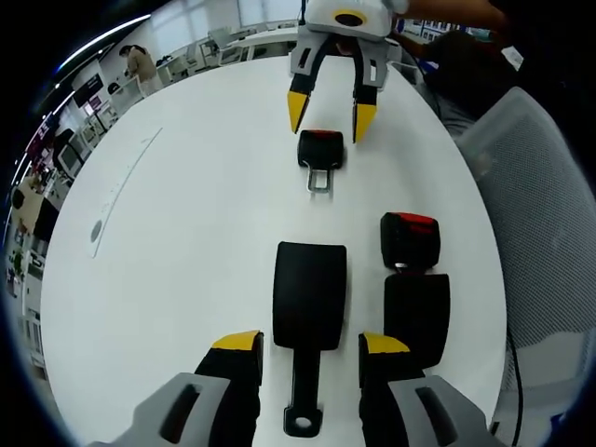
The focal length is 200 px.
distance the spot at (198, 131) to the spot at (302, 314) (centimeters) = 31.4
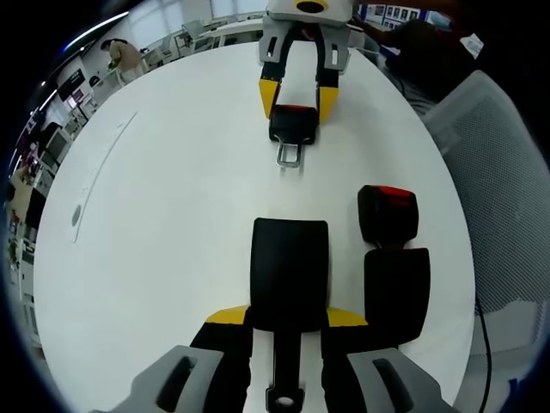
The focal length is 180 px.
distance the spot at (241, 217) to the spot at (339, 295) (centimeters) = 10.4
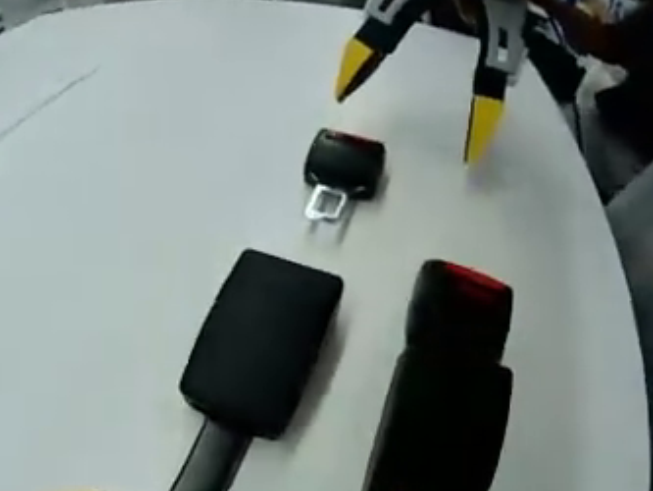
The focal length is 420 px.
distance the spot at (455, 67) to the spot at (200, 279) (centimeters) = 43.2
